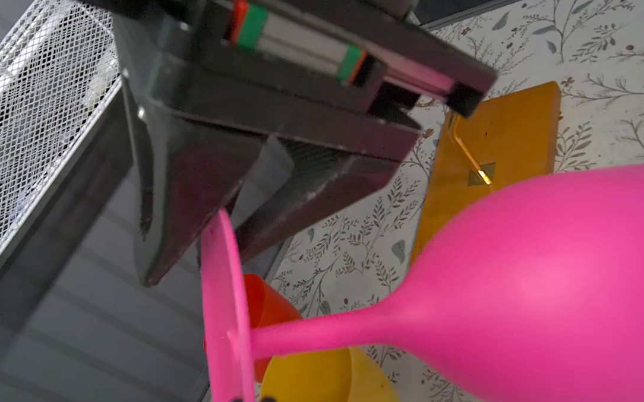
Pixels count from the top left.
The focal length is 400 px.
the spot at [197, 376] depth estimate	616 millimeters
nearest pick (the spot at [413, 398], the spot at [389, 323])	The spot at [389, 323]
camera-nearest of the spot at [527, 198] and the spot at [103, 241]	The spot at [527, 198]
